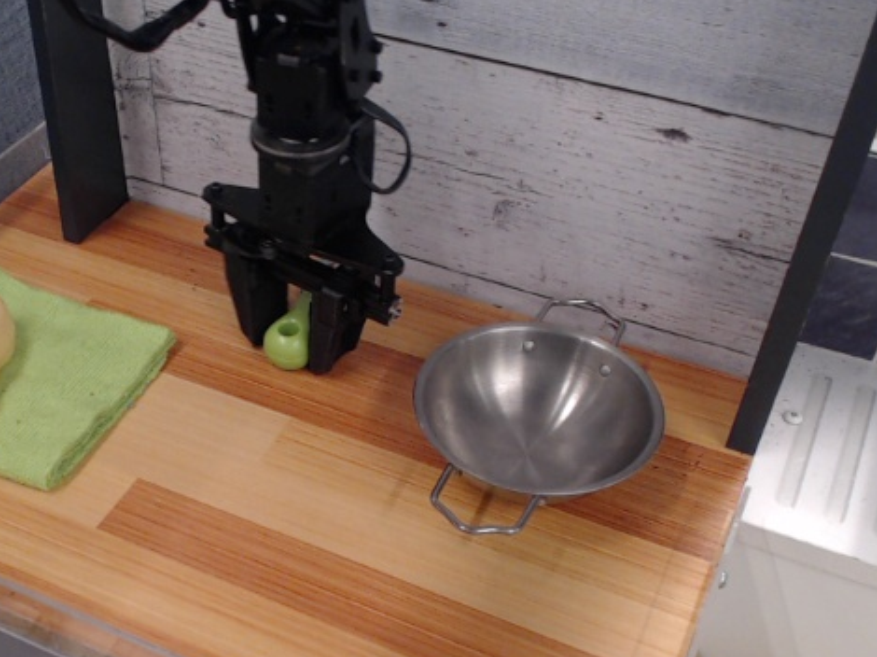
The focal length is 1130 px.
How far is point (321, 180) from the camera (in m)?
0.459
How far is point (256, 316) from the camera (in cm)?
52.4
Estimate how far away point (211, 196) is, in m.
0.501
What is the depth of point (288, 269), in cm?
49.7
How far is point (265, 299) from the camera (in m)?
0.525
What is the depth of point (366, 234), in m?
0.482
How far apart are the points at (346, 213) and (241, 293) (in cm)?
6.1
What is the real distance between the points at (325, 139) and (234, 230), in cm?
8.3
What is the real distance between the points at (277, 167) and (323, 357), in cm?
8.7
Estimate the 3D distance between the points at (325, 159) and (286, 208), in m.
0.031
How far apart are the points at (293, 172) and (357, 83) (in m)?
0.043
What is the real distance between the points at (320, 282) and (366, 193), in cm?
4.4
